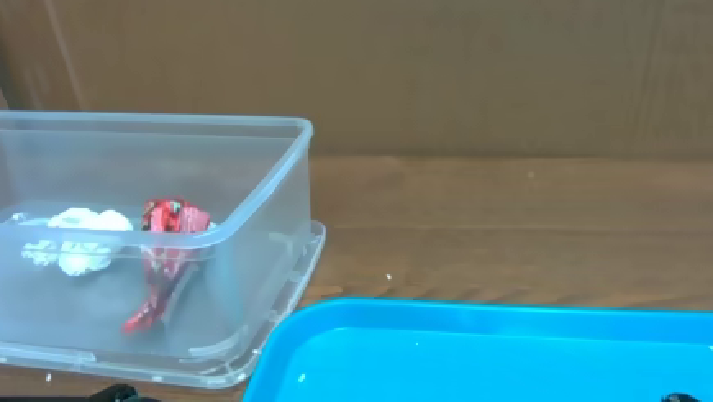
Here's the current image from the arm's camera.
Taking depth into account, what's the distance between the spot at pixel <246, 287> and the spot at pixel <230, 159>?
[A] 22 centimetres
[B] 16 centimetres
B

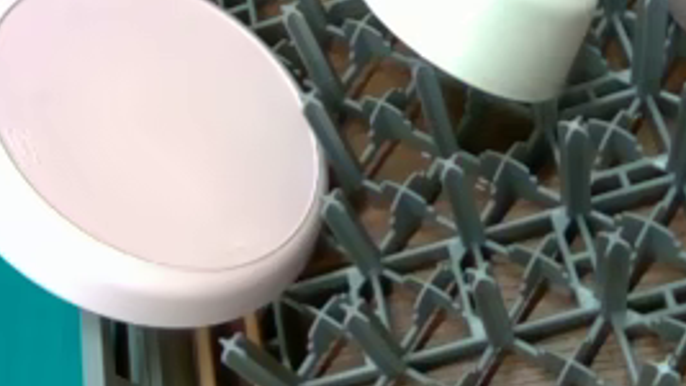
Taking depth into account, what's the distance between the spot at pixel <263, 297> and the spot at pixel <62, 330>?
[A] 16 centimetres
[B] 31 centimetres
A

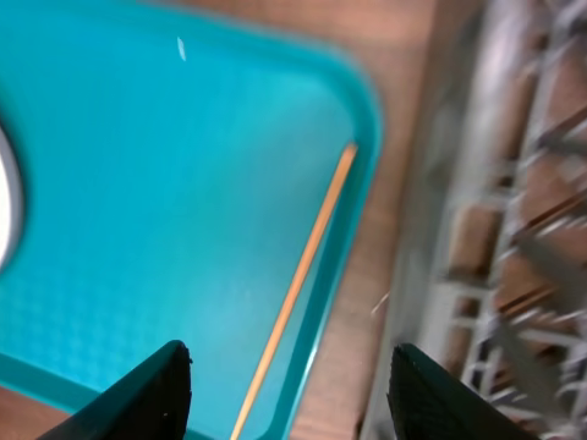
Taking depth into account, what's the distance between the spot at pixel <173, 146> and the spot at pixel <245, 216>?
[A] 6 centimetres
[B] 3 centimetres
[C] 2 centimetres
A

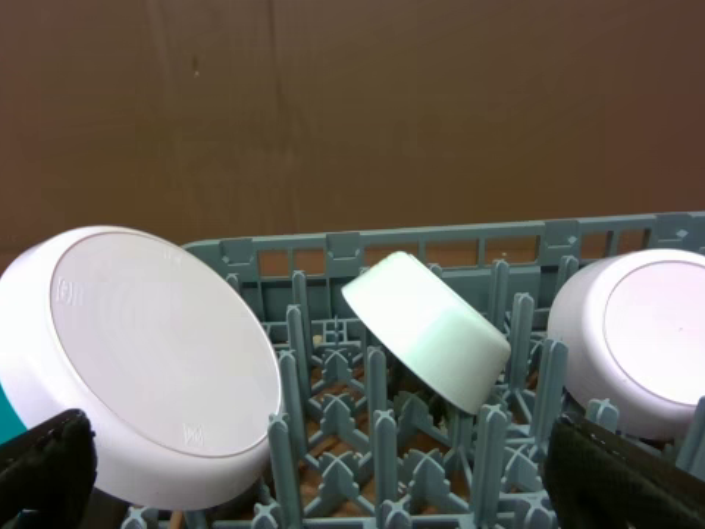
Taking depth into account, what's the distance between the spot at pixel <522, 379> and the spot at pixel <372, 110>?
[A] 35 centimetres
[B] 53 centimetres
A

